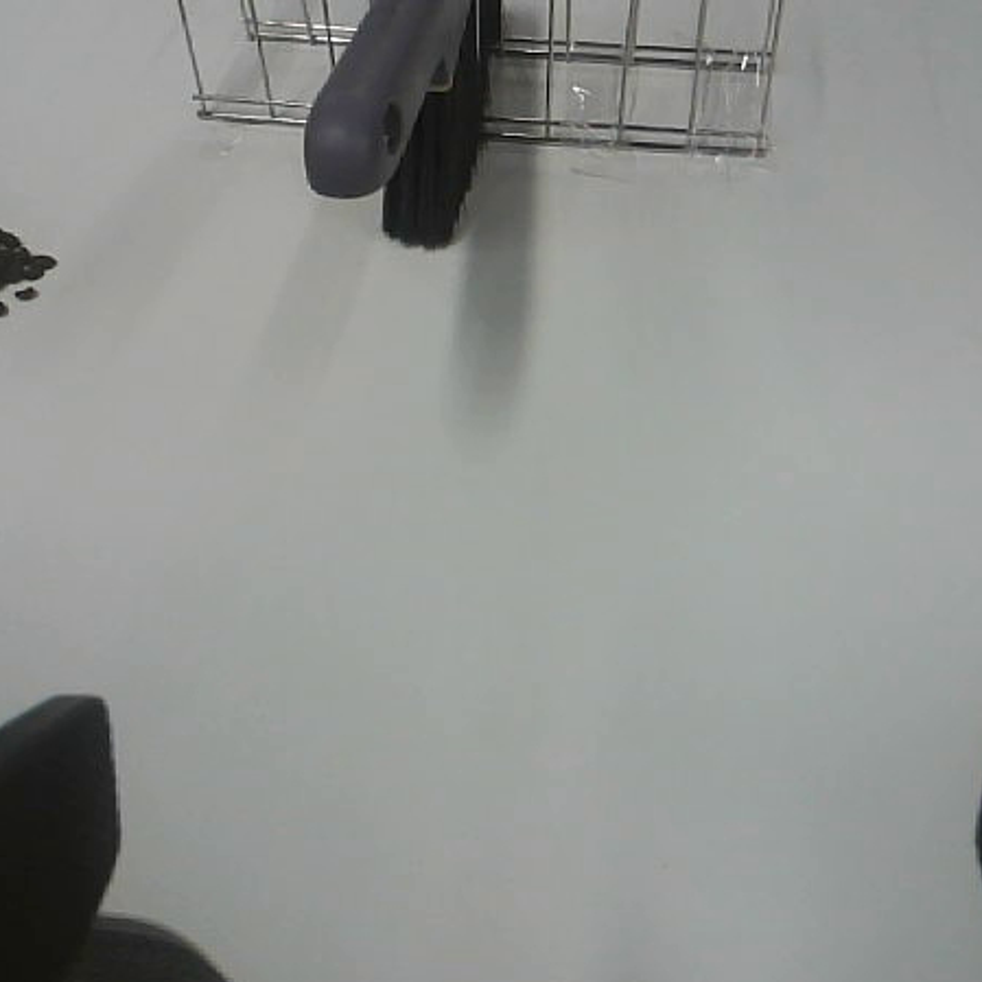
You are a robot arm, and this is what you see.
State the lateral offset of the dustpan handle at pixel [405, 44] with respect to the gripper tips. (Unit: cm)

Left: 4 centimeters

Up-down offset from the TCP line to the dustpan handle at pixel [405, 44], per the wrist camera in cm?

Up: 8 centimeters

